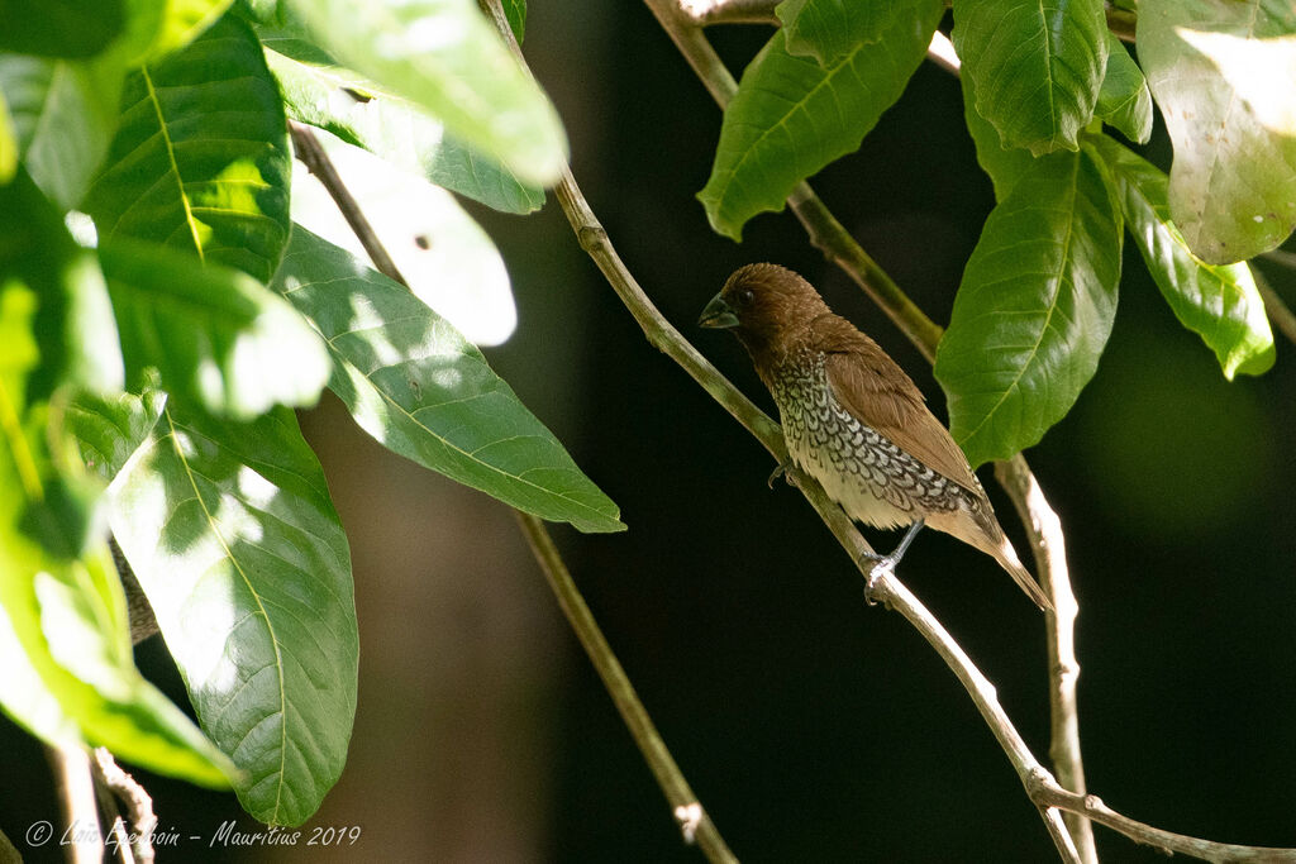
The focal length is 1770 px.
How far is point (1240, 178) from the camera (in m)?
0.382
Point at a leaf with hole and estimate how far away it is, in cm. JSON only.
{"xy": [433, 390], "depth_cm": 37.7}
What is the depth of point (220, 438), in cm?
37.4
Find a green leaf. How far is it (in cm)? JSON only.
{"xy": [251, 597], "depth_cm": 36.8}
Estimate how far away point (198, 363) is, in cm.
28.2
